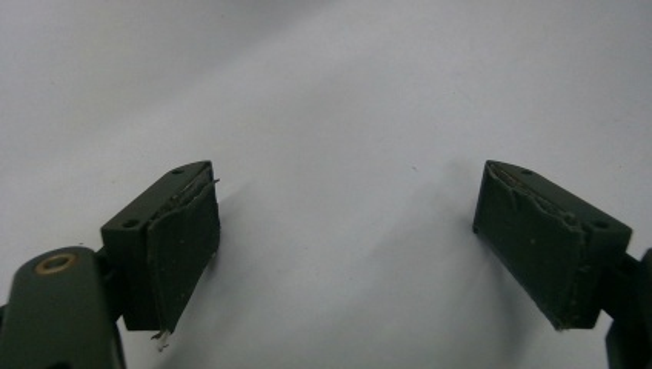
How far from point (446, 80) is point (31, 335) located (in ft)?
0.452

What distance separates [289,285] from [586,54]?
5.95 inches

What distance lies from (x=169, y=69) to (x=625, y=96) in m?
0.179

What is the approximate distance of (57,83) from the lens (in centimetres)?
12.9

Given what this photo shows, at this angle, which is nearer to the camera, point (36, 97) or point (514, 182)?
point (514, 182)

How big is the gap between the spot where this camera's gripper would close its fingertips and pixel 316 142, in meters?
0.023

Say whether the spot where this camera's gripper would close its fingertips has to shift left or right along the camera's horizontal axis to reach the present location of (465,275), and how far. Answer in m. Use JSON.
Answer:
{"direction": "right", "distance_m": 0.031}

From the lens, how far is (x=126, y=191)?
10.9cm

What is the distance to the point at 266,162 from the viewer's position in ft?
0.375

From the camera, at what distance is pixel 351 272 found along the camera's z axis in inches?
3.87

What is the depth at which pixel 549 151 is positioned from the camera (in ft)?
0.386

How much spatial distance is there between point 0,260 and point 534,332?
0.513ft

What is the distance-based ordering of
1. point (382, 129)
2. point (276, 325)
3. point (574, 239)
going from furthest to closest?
point (382, 129) → point (276, 325) → point (574, 239)

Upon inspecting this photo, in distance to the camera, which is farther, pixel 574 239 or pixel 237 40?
pixel 237 40

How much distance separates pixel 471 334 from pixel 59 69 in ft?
0.574

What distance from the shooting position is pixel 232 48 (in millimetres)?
138

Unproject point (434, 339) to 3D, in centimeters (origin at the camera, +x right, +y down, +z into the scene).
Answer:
(3.0, 4.2, 9.1)

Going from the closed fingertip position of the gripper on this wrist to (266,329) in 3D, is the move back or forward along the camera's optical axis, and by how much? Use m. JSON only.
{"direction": "back", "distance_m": 0.020}

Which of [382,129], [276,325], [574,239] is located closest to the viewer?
[574,239]

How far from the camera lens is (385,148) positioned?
11.7 cm

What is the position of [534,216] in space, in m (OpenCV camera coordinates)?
(0.045, 0.007, 0.071)

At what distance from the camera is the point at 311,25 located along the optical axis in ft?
0.471

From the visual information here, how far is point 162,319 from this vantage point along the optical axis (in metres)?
0.065

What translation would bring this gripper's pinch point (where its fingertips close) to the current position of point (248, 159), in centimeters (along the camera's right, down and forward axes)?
(-3.7, -1.1, 0.3)

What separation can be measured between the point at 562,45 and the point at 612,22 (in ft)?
0.098

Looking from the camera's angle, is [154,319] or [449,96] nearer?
[154,319]

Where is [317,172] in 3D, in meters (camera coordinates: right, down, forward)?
(-0.003, -0.004, 0.113)
